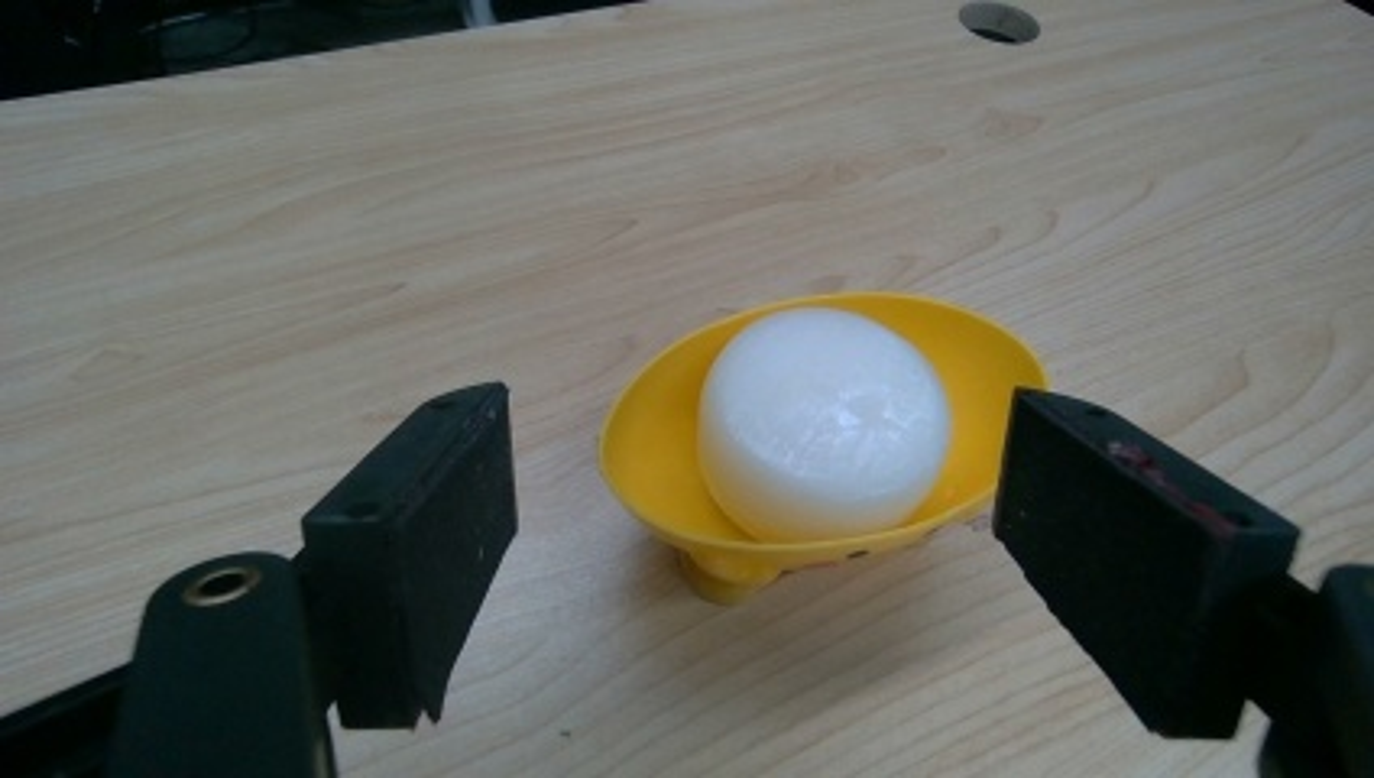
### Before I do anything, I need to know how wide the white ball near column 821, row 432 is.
6.2 cm or so.

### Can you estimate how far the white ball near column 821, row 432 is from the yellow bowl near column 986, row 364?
Close to 6.9 cm.

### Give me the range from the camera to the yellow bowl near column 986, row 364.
Estimated at 20.8 cm.

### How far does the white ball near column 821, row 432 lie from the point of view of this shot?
It's about 17.2 cm away.

